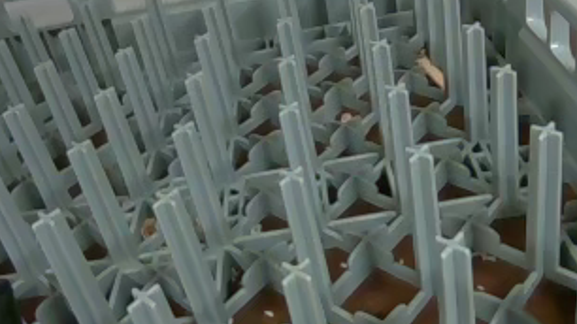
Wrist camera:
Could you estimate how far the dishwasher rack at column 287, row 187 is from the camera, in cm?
24.9
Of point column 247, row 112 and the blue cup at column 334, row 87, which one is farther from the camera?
No blue cup in view
